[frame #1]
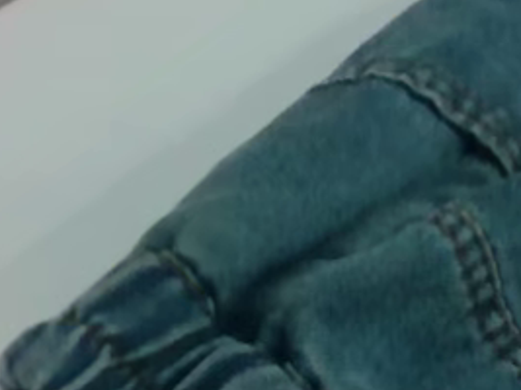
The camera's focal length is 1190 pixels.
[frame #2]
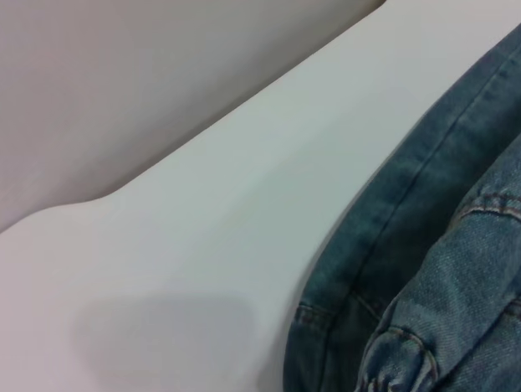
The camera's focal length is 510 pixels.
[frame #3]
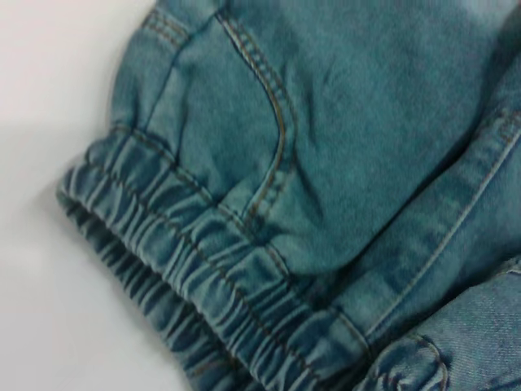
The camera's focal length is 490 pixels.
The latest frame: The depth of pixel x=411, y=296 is 9.2 inches.
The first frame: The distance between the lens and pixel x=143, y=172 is 11.6 inches.
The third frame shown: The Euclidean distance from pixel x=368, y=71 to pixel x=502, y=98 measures 2.9 inches.
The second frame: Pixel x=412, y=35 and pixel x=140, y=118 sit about 9.7 inches from each other.
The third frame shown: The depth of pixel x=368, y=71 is 10.9 inches.
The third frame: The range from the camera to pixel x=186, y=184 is 9.2 inches.
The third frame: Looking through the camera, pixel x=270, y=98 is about 10.3 inches away.
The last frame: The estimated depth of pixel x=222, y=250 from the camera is 8.9 inches.
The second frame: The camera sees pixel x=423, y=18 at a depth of 18.0 inches.
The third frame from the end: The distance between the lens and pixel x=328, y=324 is 9.1 inches.
